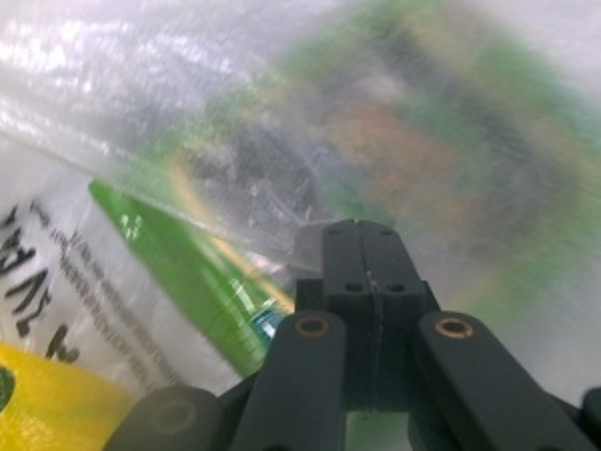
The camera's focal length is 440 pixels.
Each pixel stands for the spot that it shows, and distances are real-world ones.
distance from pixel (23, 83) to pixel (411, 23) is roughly 15.7 centimetres
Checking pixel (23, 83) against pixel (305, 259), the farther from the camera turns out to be pixel (23, 83).
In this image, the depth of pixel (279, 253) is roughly 13.2 centimetres.
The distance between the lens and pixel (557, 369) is 12.8 centimetres.
